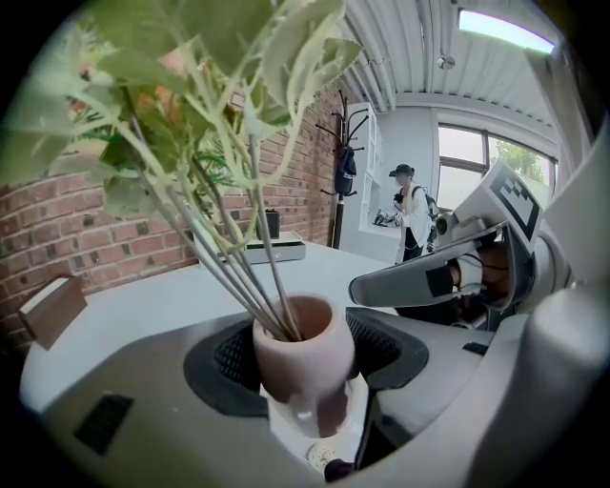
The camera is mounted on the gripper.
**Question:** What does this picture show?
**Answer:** A wide-angle view shows a pink vase with green leafy stems at a gripper, with a white table, a brick wall, another robotic-looking device and a person in a dark cap in the background.

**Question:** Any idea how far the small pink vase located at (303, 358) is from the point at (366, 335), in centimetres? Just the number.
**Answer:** 4.3

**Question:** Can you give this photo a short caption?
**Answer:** A robot gripper's view of a pink vase of leafy stems beside a brick wall.

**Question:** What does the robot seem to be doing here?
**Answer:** It seems to be gripping or handling a pink vase that holds leafy stems.

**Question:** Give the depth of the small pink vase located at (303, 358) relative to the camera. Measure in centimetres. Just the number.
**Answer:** 6.5

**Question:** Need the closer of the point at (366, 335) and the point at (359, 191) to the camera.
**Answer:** point at (366, 335)

